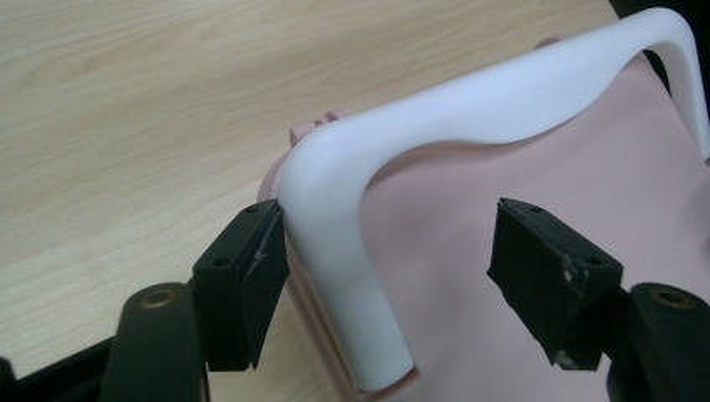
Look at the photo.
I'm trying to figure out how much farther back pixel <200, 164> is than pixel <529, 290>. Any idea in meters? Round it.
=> 0.17 metres
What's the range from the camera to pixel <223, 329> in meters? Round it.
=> 0.07 metres
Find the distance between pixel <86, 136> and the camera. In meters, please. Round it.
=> 0.23 metres
